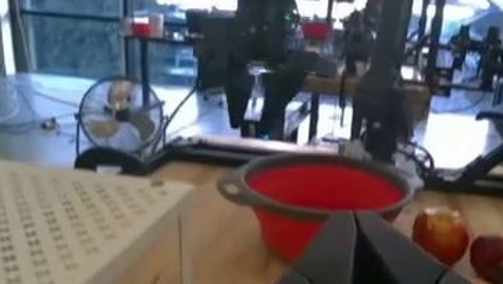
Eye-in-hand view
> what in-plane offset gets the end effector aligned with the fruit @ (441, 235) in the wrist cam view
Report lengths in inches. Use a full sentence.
The end effector points straight at the fruit @ (441, 235) after shifting 4.9 inches to the right and 8.0 inches down.
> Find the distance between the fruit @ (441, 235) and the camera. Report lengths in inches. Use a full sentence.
The fruit @ (441, 235) has a depth from the camera of 19.6 inches.
